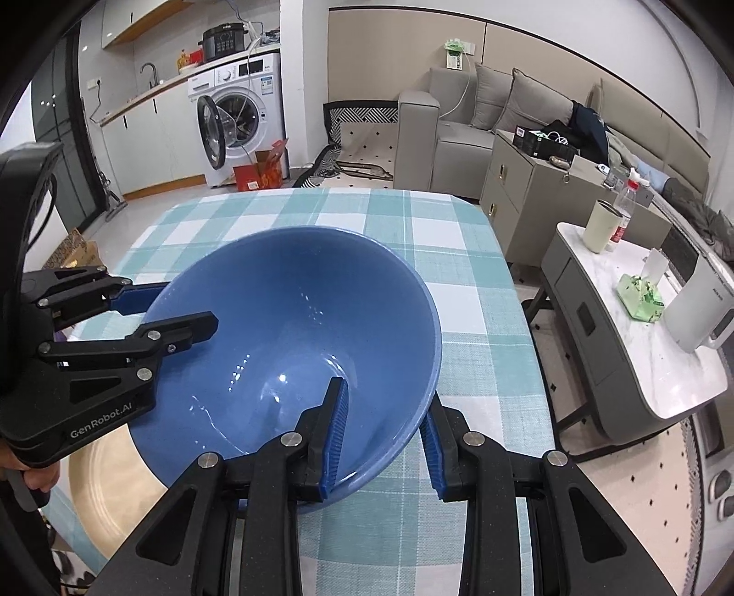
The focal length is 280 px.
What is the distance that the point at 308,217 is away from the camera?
0.43 meters

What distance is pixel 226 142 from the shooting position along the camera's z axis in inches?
48.10

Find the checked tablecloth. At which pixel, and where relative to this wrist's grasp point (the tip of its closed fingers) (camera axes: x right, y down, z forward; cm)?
(459, 275), offset (9.9, -8.9, 21.7)

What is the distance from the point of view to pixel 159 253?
374 mm

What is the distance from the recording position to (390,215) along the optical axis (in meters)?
0.43

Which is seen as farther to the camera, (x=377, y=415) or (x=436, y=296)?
(x=436, y=296)

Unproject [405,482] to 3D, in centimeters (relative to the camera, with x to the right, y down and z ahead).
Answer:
(2.0, 13.0, 19.4)

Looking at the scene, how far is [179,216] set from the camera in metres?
0.45

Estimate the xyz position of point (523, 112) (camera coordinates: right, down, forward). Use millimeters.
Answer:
(778, -1115, 1081)

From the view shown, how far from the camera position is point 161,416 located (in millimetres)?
110

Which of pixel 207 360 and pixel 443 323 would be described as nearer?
pixel 207 360

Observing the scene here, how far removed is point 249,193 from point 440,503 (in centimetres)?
59.5

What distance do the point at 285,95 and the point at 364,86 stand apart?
0.65 metres

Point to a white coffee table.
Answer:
(642, 367)

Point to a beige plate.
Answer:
[115,468]

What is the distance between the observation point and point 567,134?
1.04m

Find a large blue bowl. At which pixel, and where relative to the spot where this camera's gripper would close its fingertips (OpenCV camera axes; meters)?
[298, 321], offset (-0.059, -0.033, 0.065)

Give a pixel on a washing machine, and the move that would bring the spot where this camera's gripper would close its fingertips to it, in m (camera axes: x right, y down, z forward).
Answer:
[239,115], offset (-0.808, -1.193, 1.020)

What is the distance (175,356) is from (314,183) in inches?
62.47

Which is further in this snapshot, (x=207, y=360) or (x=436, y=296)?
(x=436, y=296)

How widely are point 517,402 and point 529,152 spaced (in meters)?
0.77

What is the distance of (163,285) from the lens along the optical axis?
14.2 centimetres
